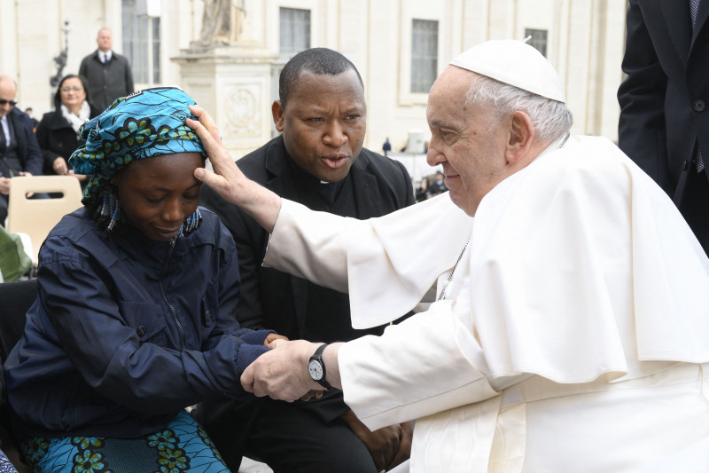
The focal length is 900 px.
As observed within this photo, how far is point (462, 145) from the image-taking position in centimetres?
223

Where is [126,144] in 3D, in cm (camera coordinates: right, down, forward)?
(-55, -22, 217)

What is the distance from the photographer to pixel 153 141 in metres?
2.17

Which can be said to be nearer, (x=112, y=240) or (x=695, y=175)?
(x=112, y=240)

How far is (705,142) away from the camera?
2834 millimetres

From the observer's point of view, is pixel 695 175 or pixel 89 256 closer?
pixel 89 256

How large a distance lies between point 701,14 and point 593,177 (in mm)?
1090

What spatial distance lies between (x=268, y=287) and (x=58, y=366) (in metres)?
0.87

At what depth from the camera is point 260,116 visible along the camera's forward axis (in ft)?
48.7

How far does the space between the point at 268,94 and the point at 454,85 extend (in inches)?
522

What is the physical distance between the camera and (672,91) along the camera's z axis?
302 centimetres

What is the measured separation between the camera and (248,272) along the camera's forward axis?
9.45 feet

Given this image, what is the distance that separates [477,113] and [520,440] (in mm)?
791

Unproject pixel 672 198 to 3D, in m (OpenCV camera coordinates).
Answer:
(1.10, -0.13, 3.10)

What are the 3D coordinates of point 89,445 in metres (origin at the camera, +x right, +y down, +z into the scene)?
(-0.64, 0.50, 2.16)

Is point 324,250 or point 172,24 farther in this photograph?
point 172,24

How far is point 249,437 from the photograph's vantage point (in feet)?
9.03

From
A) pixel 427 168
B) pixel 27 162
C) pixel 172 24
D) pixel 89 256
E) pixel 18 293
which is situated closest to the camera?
pixel 89 256

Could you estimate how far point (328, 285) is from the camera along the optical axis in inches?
111

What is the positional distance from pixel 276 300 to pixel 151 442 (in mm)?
776

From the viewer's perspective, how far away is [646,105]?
3184 mm

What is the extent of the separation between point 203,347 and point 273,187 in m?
0.76

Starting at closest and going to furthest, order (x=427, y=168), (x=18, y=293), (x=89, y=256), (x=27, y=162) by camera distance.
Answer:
(x=89, y=256) < (x=18, y=293) < (x=27, y=162) < (x=427, y=168)
